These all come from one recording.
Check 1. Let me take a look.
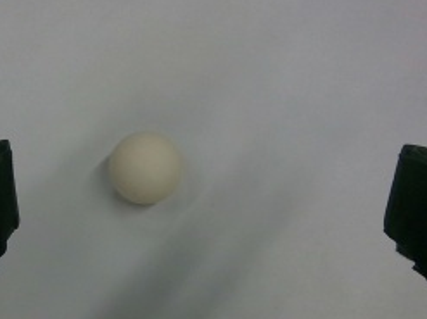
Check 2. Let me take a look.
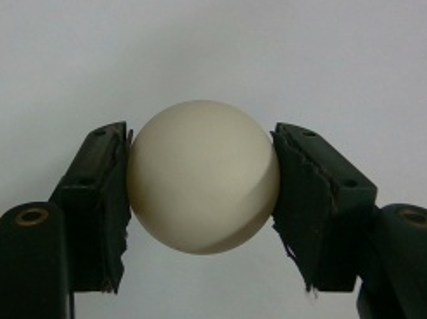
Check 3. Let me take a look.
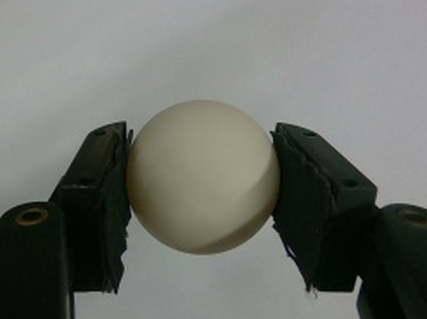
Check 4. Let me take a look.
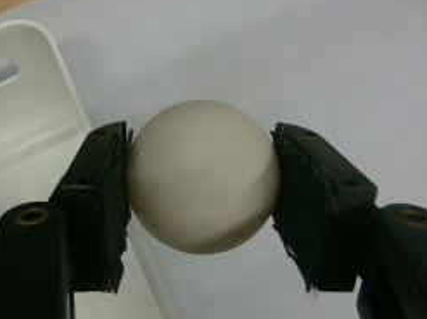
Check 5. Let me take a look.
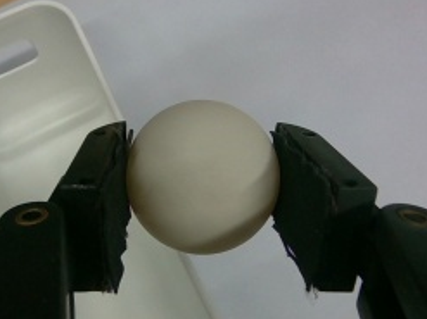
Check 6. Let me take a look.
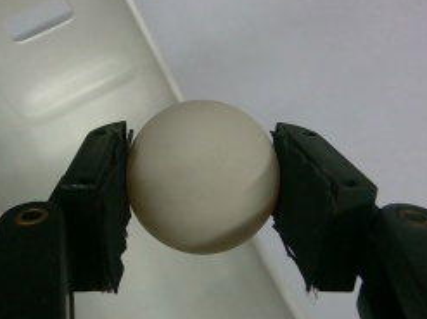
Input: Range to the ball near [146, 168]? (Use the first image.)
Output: around 0.190 meters
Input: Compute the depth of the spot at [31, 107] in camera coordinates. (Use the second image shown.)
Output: around 0.224 meters
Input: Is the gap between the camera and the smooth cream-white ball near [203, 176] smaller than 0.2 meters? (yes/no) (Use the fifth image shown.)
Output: yes
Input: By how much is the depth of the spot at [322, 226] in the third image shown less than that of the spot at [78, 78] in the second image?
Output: 0.155 meters
